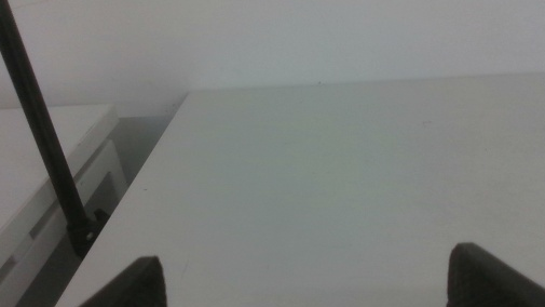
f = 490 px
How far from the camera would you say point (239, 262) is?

35.5 cm

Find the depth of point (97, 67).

66.1 cm

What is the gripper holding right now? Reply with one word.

Nothing

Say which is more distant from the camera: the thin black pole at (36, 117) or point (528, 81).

Point (528, 81)

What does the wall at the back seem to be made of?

It looks like a smooth, painted wall, though the exact material can't be told from the photo.

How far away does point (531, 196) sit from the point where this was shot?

38.3 cm

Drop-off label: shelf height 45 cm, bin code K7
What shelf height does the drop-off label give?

45 cm

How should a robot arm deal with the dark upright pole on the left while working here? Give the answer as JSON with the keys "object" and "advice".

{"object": "dark pole on the left", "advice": "Keep the arm clear of it and avoid bumping or pulling on it."}

